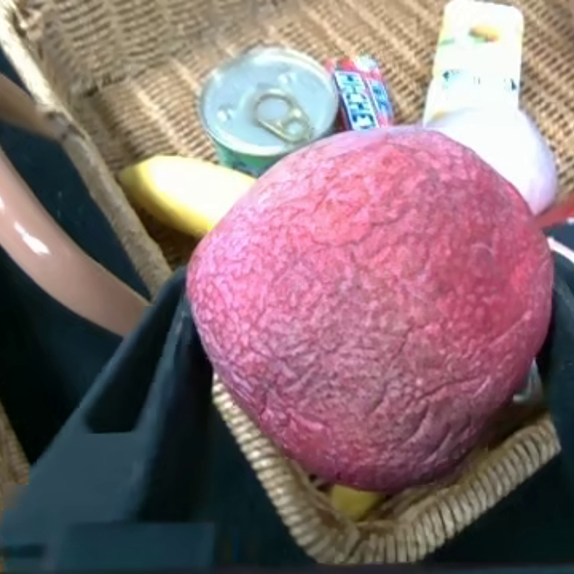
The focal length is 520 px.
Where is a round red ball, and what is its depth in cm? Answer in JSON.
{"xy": [373, 303], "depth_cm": 8.0}
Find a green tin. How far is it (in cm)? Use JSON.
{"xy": [268, 106], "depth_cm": 23.1}
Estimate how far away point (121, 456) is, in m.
0.073
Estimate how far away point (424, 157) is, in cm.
8.8
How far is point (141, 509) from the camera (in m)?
0.067
